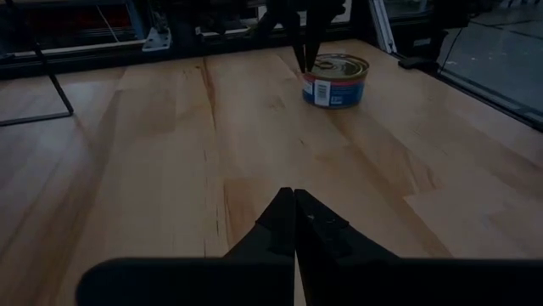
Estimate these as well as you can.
In reality, the red-labelled tuna tin near (334, 80) is 72 mm wide.
The red-labelled tuna tin near (334, 80) has a depth from the camera of 318 mm.
